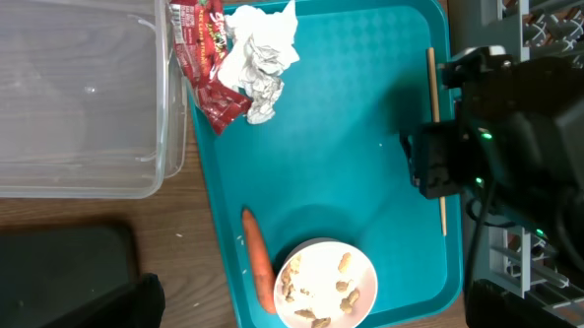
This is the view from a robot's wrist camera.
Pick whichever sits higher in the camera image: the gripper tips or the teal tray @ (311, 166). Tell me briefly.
The teal tray @ (311, 166) is higher in the camera image.

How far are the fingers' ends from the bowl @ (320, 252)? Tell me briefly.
About 30.1 cm.

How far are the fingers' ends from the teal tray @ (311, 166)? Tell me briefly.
About 29.2 cm.

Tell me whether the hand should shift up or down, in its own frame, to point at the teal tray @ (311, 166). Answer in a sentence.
You'd move down.

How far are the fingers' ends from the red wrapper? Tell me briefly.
About 30.6 cm.

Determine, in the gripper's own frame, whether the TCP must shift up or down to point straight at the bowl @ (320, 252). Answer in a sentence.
Shift down.

